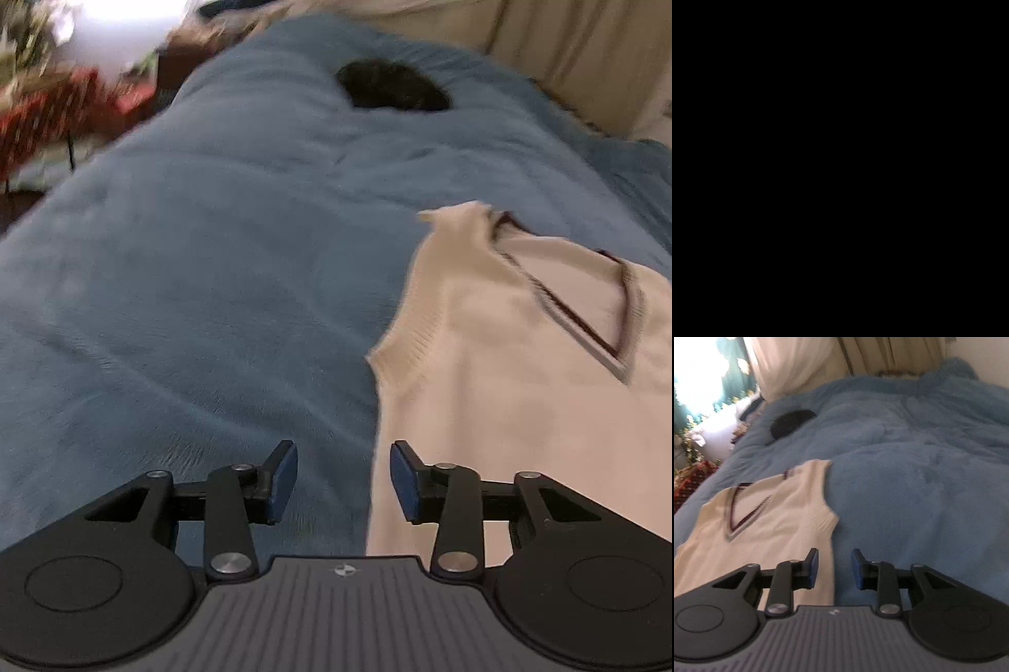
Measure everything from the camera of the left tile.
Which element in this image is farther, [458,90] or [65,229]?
[458,90]

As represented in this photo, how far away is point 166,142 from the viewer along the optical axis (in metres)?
0.391

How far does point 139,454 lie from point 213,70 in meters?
0.915

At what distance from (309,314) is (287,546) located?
0.153 metres

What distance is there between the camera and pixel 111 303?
0.214 m

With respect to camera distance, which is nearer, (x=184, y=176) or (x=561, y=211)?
(x=184, y=176)

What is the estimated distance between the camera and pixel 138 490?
3.37 inches

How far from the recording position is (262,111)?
0.501 metres

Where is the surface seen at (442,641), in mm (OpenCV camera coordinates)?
(15, 44, 41)

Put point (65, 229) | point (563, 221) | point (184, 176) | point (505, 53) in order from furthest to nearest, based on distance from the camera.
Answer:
point (505, 53) > point (563, 221) > point (184, 176) > point (65, 229)

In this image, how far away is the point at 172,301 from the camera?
228 millimetres

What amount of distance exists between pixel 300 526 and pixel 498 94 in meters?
1.222

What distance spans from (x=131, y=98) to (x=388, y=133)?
1372 mm

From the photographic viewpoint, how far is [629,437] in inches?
8.25

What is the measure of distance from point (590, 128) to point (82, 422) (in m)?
1.818

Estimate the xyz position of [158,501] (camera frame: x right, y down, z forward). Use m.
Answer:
(-0.044, 0.039, 0.080)

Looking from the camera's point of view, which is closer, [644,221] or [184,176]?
[184,176]

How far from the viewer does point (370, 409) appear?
8.96 inches

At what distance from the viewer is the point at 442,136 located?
0.629m

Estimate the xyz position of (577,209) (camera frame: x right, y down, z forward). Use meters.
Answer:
(0.366, -0.201, 0.481)

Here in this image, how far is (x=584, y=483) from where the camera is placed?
18.5 cm

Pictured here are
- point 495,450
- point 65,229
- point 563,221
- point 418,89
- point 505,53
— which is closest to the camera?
point 495,450

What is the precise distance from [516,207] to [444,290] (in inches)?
10.76
